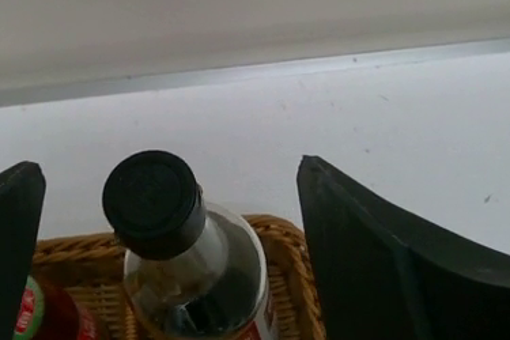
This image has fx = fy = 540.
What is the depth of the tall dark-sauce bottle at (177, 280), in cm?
24.1
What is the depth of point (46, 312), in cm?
27.8
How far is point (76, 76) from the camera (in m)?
0.546
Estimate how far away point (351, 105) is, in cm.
47.8
